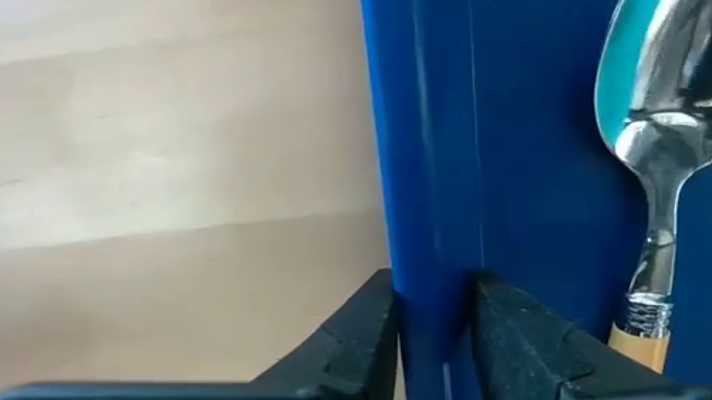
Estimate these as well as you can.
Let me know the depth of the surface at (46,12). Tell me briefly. The camera is 10.7 cm from the surface at (46,12).
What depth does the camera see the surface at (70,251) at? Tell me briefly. 12.3 cm or so.
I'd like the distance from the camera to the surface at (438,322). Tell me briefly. It's about 9.7 cm away.
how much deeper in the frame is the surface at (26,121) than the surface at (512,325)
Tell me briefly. 4.0 cm farther.
